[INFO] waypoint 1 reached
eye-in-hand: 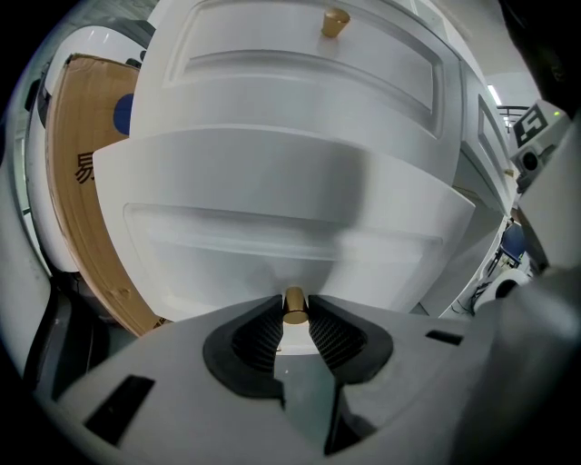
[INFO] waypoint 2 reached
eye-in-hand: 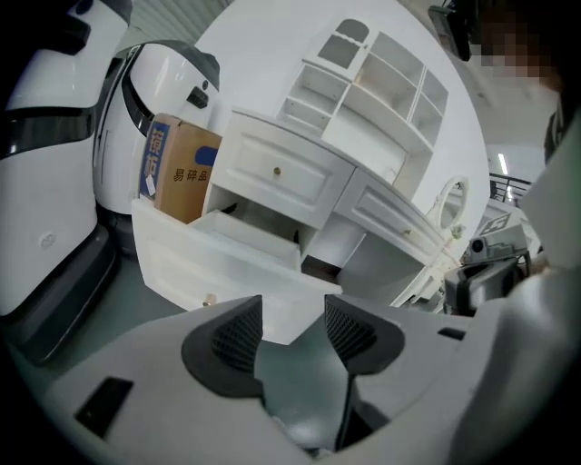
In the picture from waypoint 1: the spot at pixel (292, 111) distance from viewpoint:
3.2 inches.
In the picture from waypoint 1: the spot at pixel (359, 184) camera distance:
3.7 inches.
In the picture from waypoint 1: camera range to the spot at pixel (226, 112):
3.0 inches.
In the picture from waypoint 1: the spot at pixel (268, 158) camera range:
3.3 inches.
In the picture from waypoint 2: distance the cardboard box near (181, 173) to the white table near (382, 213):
26.1 inches.
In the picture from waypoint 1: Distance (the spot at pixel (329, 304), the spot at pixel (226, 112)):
6.4 inches.
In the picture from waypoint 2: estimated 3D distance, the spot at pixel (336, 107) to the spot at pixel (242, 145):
23.2 inches.
